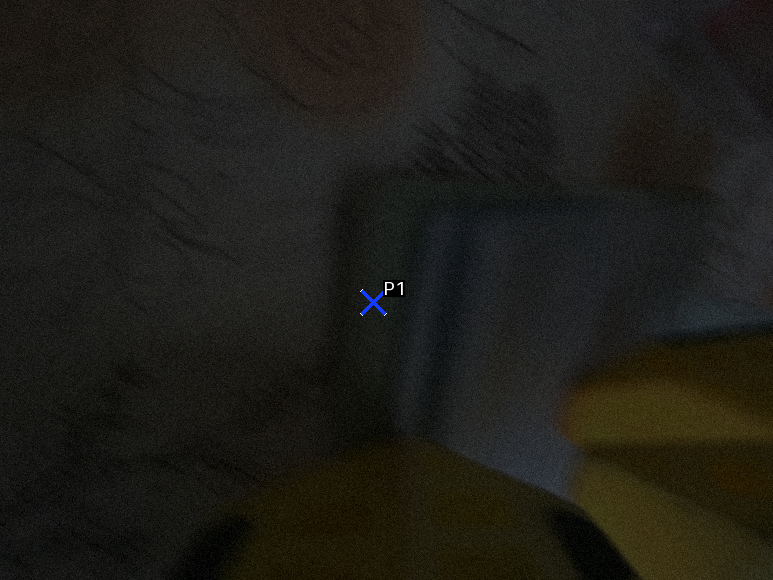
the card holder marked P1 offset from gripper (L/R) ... 5 mm left.
